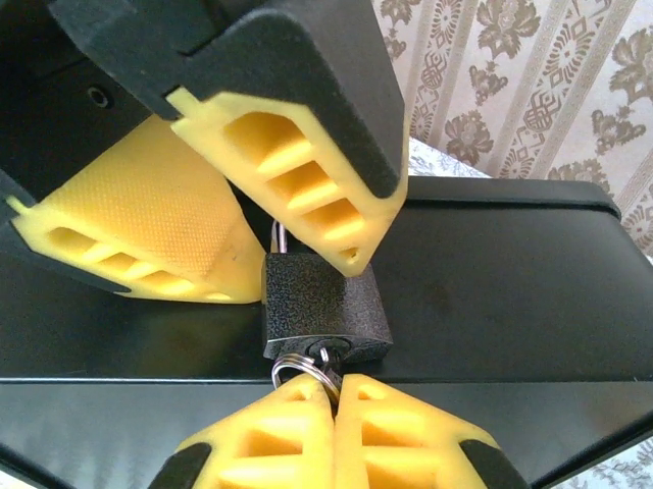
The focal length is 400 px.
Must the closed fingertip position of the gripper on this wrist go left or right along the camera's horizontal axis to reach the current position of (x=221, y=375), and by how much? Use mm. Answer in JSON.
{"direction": "left", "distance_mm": 29}

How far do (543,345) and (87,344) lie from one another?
5.04 inches

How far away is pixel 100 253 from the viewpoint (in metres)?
0.089

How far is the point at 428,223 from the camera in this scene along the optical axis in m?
0.141

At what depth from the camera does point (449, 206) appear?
0.483ft

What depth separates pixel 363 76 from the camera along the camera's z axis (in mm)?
61

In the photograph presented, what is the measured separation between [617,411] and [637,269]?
47mm

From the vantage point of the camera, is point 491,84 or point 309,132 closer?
point 309,132

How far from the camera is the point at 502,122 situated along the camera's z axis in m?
0.463

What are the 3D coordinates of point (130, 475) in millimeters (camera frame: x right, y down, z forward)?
(-75, 87, 149)

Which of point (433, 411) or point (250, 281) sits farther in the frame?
point (250, 281)

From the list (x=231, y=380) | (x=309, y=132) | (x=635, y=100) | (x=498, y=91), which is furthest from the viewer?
(x=498, y=91)

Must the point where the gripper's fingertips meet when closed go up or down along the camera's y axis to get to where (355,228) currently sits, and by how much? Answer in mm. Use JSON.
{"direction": "up", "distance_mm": 39}

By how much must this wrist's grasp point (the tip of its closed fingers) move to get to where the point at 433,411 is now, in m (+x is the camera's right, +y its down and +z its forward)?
(0.018, -0.005, -0.021)

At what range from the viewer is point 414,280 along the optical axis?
0.124m

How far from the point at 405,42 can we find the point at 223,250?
1.605 ft

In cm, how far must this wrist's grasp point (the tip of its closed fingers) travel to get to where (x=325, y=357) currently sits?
0.9

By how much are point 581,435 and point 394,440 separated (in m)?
0.101

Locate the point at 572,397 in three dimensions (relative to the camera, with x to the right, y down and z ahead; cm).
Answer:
(7.0, 4.4, 11.3)

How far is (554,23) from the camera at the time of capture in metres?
0.380

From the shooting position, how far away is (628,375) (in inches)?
4.25

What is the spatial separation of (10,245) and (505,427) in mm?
144

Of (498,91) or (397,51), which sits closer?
(498,91)

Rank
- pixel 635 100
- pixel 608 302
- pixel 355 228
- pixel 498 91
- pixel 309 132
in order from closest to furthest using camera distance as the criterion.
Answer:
pixel 309 132, pixel 355 228, pixel 608 302, pixel 635 100, pixel 498 91

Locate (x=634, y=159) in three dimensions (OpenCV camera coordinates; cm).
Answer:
(29.8, -8.3, 38.4)

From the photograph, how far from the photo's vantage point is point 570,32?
374mm

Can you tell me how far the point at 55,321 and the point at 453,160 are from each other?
47.3cm
